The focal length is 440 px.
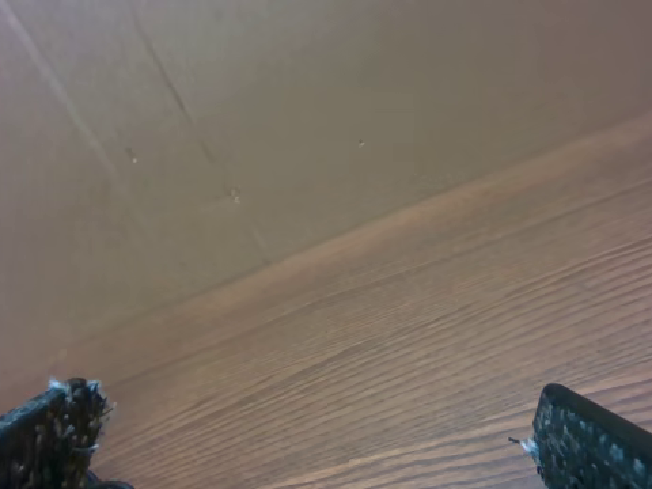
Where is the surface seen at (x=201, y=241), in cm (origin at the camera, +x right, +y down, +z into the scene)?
(-18.3, -0.5, 64.9)

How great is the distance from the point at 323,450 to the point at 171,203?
427 millimetres

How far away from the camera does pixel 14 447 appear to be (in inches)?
2.65

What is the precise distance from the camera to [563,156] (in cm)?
55.9

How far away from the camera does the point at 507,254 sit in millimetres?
434

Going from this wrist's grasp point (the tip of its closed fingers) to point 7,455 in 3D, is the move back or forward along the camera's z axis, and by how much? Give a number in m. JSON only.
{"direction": "back", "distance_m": 0.029}

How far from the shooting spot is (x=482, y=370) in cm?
32.4

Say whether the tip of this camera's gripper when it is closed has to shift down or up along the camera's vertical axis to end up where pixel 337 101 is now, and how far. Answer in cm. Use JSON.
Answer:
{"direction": "up", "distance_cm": 22.0}

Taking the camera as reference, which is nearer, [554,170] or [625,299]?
[625,299]

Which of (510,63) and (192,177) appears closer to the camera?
(510,63)

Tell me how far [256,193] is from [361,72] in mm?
214

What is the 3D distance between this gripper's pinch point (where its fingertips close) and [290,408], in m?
0.304

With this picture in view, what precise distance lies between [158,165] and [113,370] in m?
0.285

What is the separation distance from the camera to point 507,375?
31.1cm

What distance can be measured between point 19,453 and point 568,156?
0.615 m

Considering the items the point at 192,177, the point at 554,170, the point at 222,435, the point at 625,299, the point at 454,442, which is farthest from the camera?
the point at 192,177

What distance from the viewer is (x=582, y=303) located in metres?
0.338

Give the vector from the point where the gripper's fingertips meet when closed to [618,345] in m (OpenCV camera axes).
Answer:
(0.195, 0.033, 0.197)

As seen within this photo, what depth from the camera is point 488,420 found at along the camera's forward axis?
11.31 inches

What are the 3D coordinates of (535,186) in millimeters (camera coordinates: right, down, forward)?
(249, -69, 523)

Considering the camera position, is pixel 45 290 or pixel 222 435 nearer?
pixel 222 435

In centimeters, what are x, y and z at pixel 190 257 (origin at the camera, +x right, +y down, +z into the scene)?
(-20.3, 1.9, 66.0)

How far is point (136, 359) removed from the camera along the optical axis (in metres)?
0.590

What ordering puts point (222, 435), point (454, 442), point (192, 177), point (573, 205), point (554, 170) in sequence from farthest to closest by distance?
point (192, 177), point (554, 170), point (573, 205), point (222, 435), point (454, 442)

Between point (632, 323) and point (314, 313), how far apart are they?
296 mm

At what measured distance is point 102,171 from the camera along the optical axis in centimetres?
60.7

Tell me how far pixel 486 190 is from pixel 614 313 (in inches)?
10.97
